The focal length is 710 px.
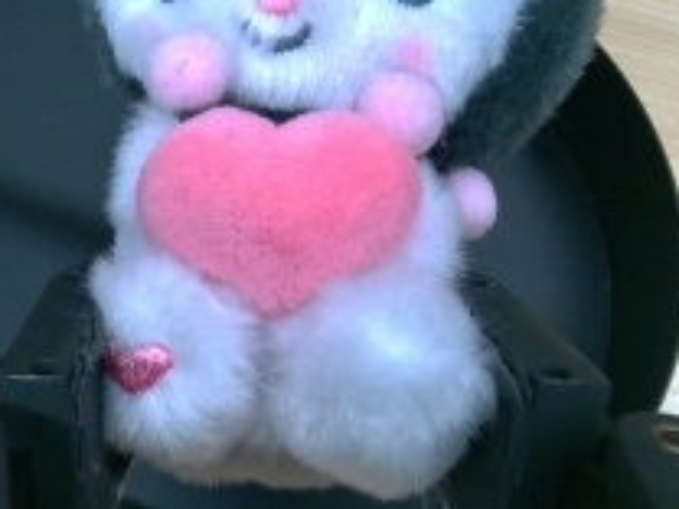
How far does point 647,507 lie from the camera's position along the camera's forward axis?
65mm

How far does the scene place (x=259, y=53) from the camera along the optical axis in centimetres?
7.9

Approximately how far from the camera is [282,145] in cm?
7.4

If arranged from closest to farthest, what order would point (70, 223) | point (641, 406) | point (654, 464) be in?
1. point (654, 464)
2. point (641, 406)
3. point (70, 223)

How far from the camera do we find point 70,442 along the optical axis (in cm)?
7.0

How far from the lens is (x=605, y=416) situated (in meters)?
0.079

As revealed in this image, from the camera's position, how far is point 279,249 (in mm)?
72

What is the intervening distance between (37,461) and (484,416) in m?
0.049

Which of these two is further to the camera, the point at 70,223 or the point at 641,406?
the point at 70,223

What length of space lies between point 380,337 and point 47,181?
133mm

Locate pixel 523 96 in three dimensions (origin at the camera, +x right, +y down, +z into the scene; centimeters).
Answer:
(2.0, -1.8, 8.5)

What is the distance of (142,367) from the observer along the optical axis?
0.077 m

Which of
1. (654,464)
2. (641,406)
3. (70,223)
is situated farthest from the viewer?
(70,223)

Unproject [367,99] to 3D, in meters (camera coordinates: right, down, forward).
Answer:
(0.003, -0.017, 0.079)

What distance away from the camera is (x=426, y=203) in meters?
0.081

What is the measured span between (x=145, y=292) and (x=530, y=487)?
0.047 metres

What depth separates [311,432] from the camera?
0.074 meters

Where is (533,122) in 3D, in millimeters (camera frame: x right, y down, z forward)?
(22, -15, 89)

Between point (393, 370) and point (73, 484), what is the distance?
36 millimetres

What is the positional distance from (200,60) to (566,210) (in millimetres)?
130

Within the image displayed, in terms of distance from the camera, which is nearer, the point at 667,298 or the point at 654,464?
the point at 654,464

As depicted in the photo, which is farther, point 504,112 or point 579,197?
point 579,197

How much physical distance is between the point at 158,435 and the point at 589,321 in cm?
12.8
